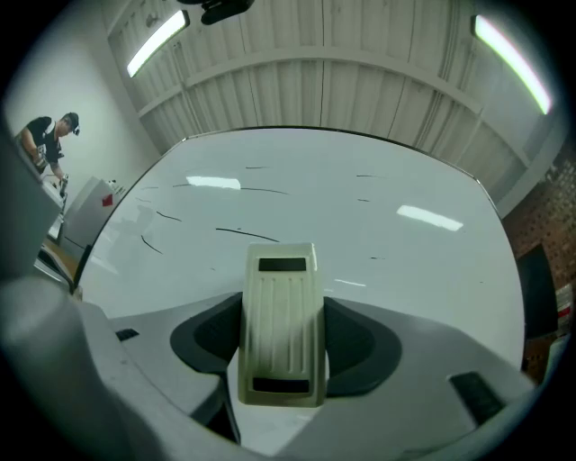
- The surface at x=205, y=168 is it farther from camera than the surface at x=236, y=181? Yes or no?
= yes
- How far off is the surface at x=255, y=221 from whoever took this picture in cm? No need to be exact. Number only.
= 17
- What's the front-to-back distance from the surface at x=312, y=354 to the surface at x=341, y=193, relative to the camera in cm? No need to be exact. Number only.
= 12
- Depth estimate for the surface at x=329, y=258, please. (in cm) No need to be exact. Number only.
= 14
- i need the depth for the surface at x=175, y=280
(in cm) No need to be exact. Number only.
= 14
